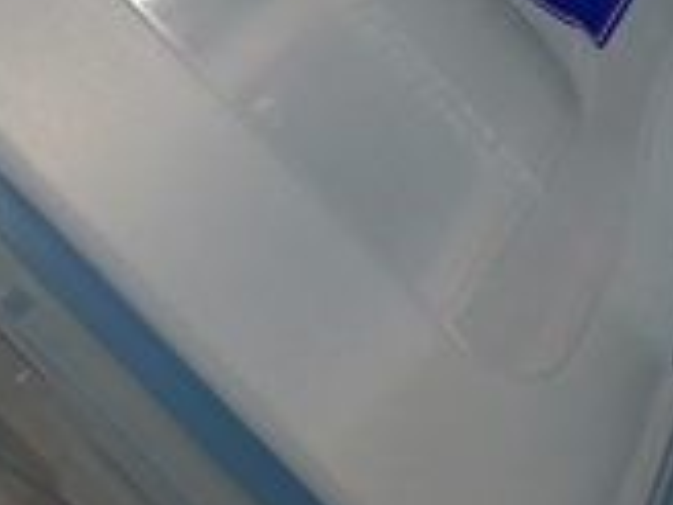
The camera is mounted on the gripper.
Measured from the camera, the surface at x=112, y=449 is seven centimetres away.
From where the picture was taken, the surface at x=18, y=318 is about seven centimetres away.
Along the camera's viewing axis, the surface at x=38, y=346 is seven centimetres out.
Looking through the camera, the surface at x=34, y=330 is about seven centimetres away.
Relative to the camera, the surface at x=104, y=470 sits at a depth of seven centimetres.
